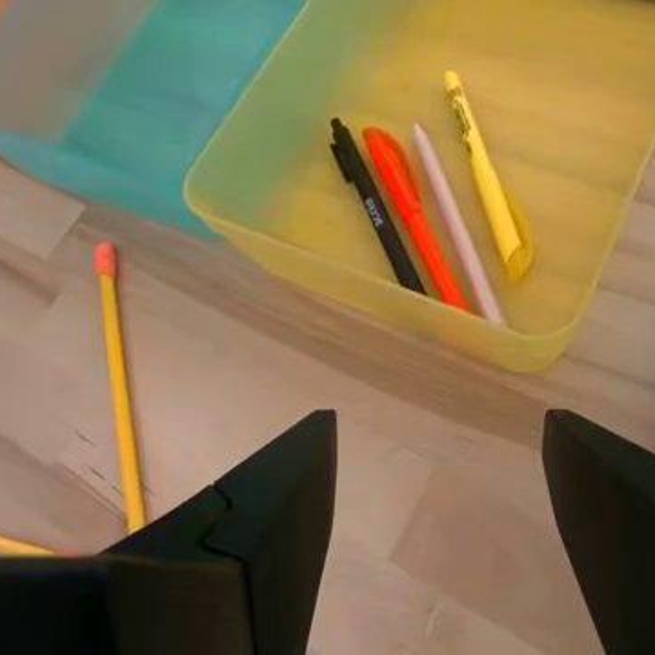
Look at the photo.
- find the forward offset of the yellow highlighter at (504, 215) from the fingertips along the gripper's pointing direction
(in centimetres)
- The yellow highlighter at (504, 215) lies ahead of the gripper tips, along the gripper axis, by 20.3 cm.
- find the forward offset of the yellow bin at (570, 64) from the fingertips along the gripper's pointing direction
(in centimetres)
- The yellow bin at (570, 64) lies ahead of the gripper tips, along the gripper axis, by 27.6 cm.
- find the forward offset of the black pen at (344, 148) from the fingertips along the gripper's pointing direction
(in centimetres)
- The black pen at (344, 148) lies ahead of the gripper tips, along the gripper axis, by 25.4 cm.
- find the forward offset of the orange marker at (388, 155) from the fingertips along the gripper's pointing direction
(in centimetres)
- The orange marker at (388, 155) lies ahead of the gripper tips, along the gripper axis, by 24.3 cm.
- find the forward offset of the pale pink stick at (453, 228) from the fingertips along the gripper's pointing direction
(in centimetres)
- The pale pink stick at (453, 228) lies ahead of the gripper tips, along the gripper axis, by 20.7 cm.
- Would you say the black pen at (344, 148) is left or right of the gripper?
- The side of the gripper that the black pen at (344, 148) is on is the left.
